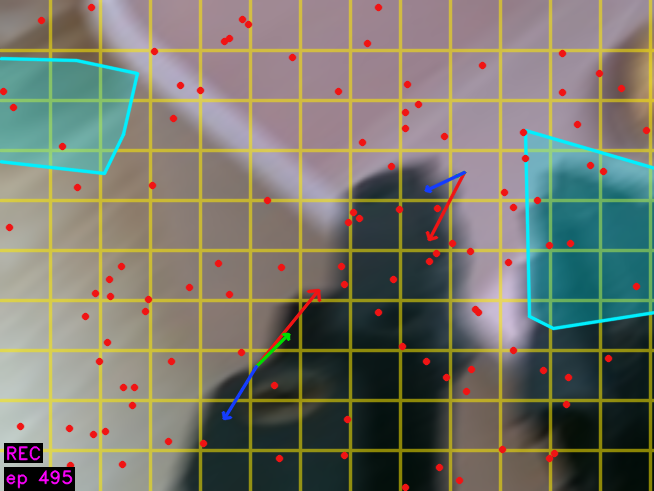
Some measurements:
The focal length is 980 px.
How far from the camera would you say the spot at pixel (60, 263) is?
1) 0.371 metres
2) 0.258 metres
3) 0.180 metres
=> 2)
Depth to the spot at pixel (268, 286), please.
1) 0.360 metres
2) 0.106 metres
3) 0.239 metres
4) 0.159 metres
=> 4)
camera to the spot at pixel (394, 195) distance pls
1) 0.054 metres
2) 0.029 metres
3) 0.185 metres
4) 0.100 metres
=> 4)
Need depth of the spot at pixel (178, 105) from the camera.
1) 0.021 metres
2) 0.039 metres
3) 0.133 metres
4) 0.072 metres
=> 3)
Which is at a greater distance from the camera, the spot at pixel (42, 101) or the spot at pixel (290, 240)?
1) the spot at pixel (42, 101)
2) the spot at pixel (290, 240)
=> 1)
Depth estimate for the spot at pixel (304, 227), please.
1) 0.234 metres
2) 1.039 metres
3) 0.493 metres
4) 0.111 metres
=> 4)
